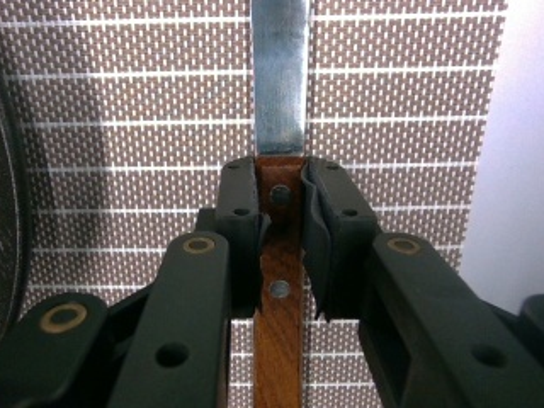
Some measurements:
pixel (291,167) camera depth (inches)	4
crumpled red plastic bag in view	0
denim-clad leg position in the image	denim-clad leg not visible
